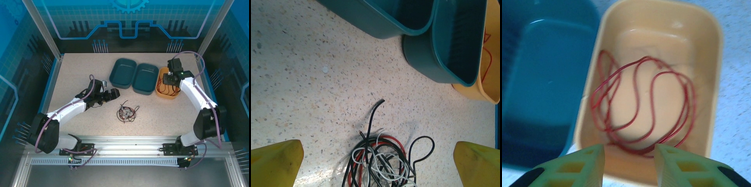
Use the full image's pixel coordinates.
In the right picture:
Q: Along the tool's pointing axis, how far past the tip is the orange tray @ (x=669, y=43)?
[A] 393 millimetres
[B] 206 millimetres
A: B
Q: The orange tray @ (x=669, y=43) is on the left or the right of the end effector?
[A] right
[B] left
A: A
